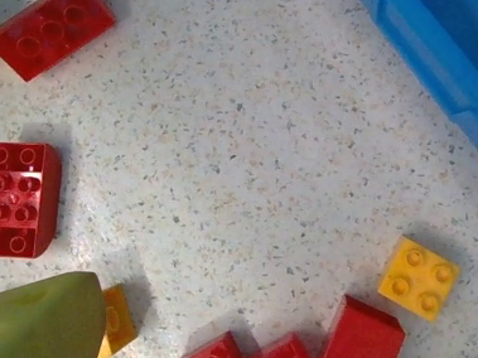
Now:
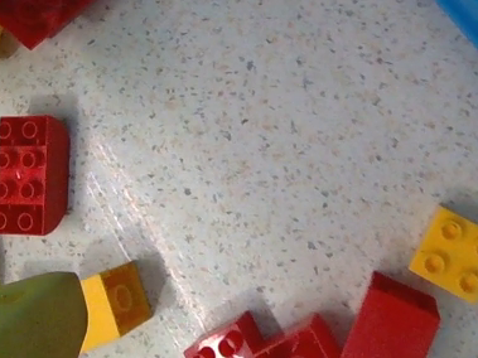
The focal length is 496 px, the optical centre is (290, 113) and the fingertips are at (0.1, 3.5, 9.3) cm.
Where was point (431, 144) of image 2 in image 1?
[397, 183]
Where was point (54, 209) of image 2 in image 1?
[44, 233]
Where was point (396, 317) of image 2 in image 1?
[367, 333]
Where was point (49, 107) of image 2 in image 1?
[42, 135]
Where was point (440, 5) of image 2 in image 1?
[408, 65]
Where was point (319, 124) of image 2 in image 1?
[300, 162]
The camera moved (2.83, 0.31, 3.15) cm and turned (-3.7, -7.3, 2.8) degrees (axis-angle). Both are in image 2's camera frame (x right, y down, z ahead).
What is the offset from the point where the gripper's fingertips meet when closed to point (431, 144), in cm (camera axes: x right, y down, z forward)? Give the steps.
Match in image 1: (397, 183)
Lens distortion: small
Corrected for the turn = (397, 183) rotated by (3.7, 7.3, -2.8) degrees = (467, 146)
Disparity in x = 467 - 431 = 36 px
Pixels from centre = 467 - 290 = 177 px
Depth = (focal length * move right - pixels from centre * move ahead) / disparity = (496 * 2.83 - 177 * 3.15) / 36 = (1403.68 - 557.55) / 36 = 846.13 / 36 = 23.5 cm
Right of the camera = (x - centre x) * depth / focal length = (431 - 290) * 23.5 / 496 = 6.7 cm
Down from the camera = (y - centre y) * depth / focal length = (144 - 113) * 23.5 / 496 = 1.5 cm
Offset = (right, down, depth) - fingertips = (6.7, 1.5, 23.5) - (0.1, 3.5, 9.3) = (6.6, -2.0, 14.2) cm
If I closed now, would that point be between the fingertips? no
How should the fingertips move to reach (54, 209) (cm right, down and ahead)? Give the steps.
Match in image 1: (44, 233)
Lens distortion: small
Corrected for the turn = (44, 233) rotated by (3.7, 7.3, -2.8) degrees = (126, 204)
Disparity in x = 126 - 54 = 72 px
Pixels from centre = 126 - 290 = -164 px
Depth = (focal length * move right - pixels from centre * move ahead) / disparity = (496 * 2.83 - (-164) * 3.15) / 72 = (1403.68 - (-516.6)) / 72 = 1920.28 / 72 = 26.7 cm
Right of the camera = (x - centre x) * depth / focal length = (54 - 290) * 26.7 / 496 = -12.7 cm
Down from the camera = (y - centre y) * depth / focal length = (209 - 113) * 26.7 / 496 = 5.2 cm
Offset = (right, down, depth) - fingertips = (-12.7, 5.2, 26.7) - (0.1, 3.5, 9.3) = (-12.8, 1.7, 17.4) cm
If I closed now, would that point be between the fingertips? no
